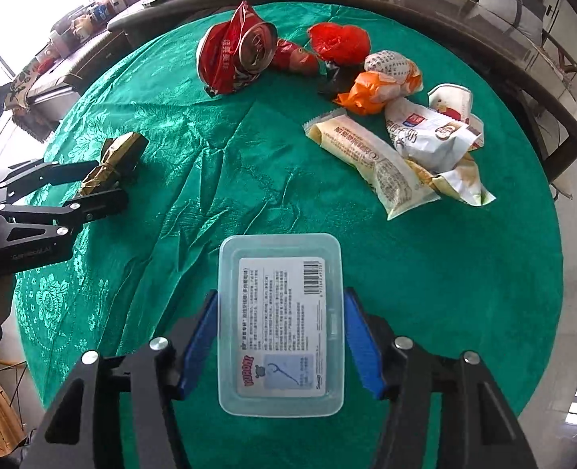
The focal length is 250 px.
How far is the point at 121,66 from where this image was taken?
9.52 inches

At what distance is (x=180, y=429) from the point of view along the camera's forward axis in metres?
0.11

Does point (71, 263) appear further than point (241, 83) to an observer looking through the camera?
No

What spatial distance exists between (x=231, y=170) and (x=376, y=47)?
0.25 m

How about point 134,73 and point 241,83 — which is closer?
point 241,83

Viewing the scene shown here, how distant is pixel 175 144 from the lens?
179mm

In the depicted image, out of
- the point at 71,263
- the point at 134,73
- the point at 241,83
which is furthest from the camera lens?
the point at 134,73

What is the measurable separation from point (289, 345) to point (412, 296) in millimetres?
86

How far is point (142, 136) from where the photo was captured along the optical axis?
0.16m

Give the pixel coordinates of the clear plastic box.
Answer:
[280,332]

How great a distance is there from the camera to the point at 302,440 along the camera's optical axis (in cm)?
10.9

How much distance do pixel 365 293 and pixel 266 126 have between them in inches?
5.56

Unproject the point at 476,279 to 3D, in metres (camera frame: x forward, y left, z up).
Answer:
(0.137, -0.135, -0.032)

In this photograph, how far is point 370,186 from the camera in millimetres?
158

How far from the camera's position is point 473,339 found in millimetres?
123

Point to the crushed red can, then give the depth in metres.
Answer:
(240,55), 0.159 metres

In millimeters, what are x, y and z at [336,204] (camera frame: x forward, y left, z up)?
(157, -32, 19)

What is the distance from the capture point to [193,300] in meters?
0.14

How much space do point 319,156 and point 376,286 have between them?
97mm
